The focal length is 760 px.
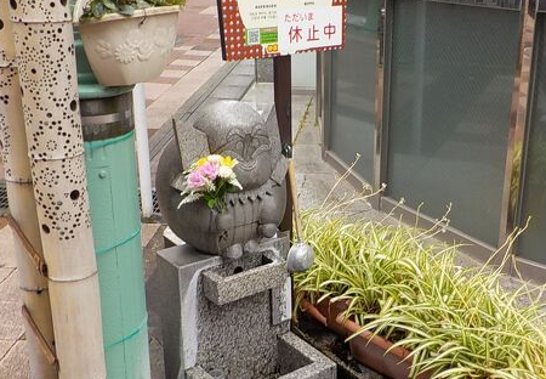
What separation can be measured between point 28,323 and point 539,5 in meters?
3.70

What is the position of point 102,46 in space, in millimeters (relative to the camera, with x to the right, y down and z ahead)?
(-646, -541, 2949)

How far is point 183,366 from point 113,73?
1598mm

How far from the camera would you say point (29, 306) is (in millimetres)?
3517

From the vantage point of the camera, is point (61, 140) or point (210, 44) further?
point (210, 44)

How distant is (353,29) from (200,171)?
164 inches

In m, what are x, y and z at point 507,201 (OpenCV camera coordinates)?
(1.71, 0.08, 5.43)

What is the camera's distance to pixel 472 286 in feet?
13.6

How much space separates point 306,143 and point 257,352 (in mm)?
4918

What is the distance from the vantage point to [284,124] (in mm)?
4033

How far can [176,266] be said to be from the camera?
372 centimetres

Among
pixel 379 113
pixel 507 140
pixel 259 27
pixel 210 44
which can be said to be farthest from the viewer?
pixel 210 44

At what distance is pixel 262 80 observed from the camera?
1192 cm

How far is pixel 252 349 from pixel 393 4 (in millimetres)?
3501

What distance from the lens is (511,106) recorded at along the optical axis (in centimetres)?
528

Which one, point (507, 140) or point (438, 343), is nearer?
point (438, 343)

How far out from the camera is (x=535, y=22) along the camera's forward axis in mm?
5013

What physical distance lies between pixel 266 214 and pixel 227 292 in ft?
1.46

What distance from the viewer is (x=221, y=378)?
12.7 ft

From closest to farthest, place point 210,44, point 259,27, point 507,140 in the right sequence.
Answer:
point 259,27 → point 507,140 → point 210,44

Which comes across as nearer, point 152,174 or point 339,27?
point 339,27

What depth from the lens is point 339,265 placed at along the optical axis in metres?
4.53

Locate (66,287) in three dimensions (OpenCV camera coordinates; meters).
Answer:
(-0.81, 0.38, 3.01)
